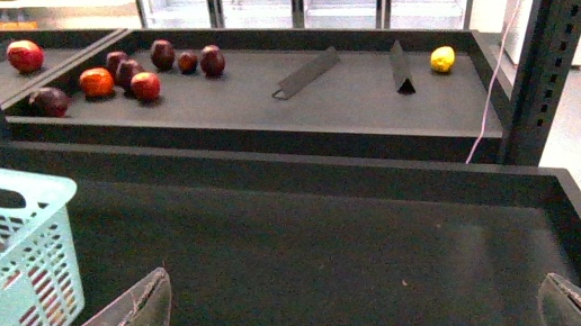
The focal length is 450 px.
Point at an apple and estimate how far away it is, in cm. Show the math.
Location: (26, 55)
Endpoints: (25, 41), (25, 73)
Apparent size = 73 − 41 = 32 px
Real size ≈ 10.4 cm
Distance = focal length × real size ÷ apparent size = 450 × 10.4 ÷ 32 = 146.2 cm
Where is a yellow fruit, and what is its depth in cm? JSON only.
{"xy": [444, 55], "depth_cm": 129.4}
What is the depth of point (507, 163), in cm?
80.7
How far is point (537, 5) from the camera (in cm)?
66.4
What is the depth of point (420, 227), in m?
0.742
